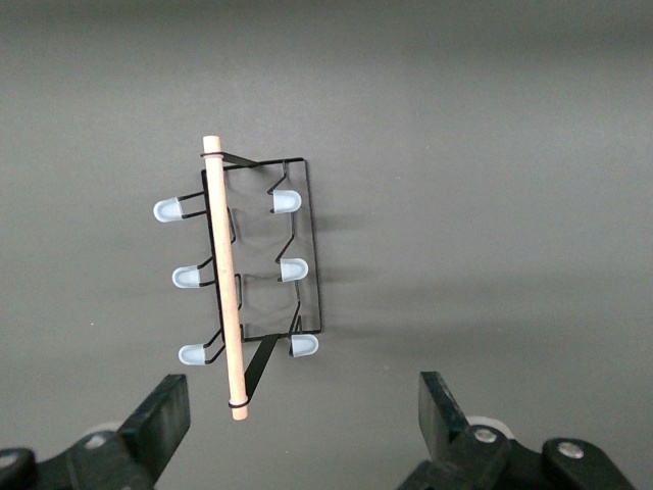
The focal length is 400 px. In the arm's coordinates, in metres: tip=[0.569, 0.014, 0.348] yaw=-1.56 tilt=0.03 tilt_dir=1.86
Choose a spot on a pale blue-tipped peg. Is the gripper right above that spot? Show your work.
Pale blue-tipped peg: at (293, 267)
Where the gripper would land: (330, 270)
Offset right in the picture ≈ -0.029 m
Offset up in the picture ≈ 0.026 m
Picture right, in the arm's axes = (cos(yaw), sin(yaw)) = (cos(-1.56), sin(-1.56)) = (0.011, -1.000)
Picture up, in the arm's axes = (-sin(yaw), cos(yaw)) = (1.000, 0.011)
Move = offset right × picture right + offset up × picture up = -0.029 × (0.011, -1.000) + 0.026 × (1.000, 0.011) = (0.026, 0.029) m
Target = tip + move = (0.569, 0.014) + (0.026, 0.029) = (0.595, 0.043) m
Length of the move = √(0.026² + 0.029²) = 0.039 m
Lined up (within 0.02 m)? 0.039 ≥ 0.02, so no
